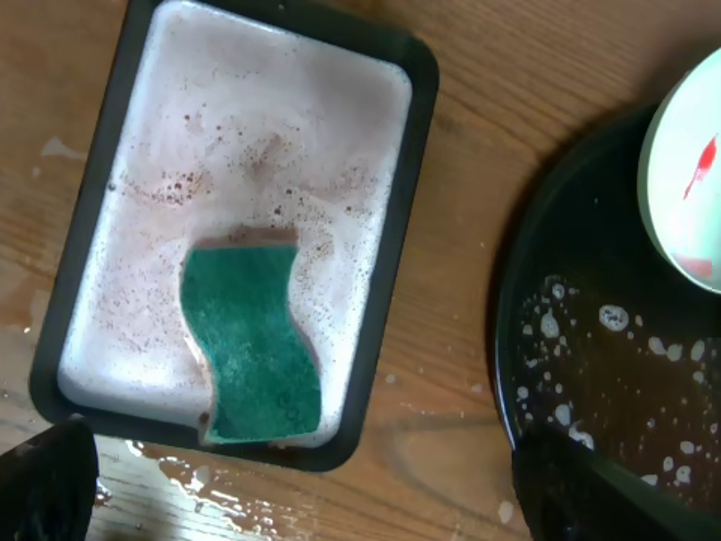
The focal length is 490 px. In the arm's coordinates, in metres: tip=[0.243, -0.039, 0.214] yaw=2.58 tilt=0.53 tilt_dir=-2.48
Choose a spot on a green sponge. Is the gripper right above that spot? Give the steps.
Green sponge: at (234, 294)
Where the gripper would land: (238, 343)
Gap right in the image ≈ -0.002 m
Gap up in the image ≈ 0.028 m
Image right, in the arm's axes = (cos(yaw), sin(yaw)) = (cos(2.58), sin(2.58)) = (-0.846, 0.533)
Image up, in the arm's axes = (-sin(yaw), cos(yaw)) = (-0.533, -0.846)
Move = gap right * image right + gap up * image up = -0.002 * (-0.846, 0.533) + 0.028 * (-0.533, -0.846) = (-0.013, -0.025) m
Target = tip + move = (0.243, -0.039) + (-0.013, -0.025) = (0.230, -0.064) m
Distance to move = sqrt((-0.013)^2 + (-0.025)^2) = 0.028 m
Lined up (within 0.02 m)? 0.028 >= 0.02, so no
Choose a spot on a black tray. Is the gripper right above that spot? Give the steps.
Black tray: at (581, 247)
Where the gripper would land: (238, 343)
Gap right in the image ≈ 0.247 m
Gap up in the image ≈ 0.064 m
Image right, in the arm's axes = (cos(yaw), sin(yaw)) = (cos(2.58), sin(2.58)) = (-0.846, 0.533)
Image up, in the arm's axes = (-sin(yaw), cos(yaw)) = (-0.533, -0.846)
Move = gap right * image right + gap up * image up = 0.247 * (-0.846, 0.533) + 0.064 * (-0.533, -0.846) = (-0.243, 0.078) m
Target = tip + move = (0.243, -0.039) + (-0.243, 0.078) = (0.000, 0.039) m
Distance to move = sqrt((-0.243)^2 + 0.078^2) = 0.255 m
Lined up (within 0.02 m)? 0.255 >= 0.02, so no
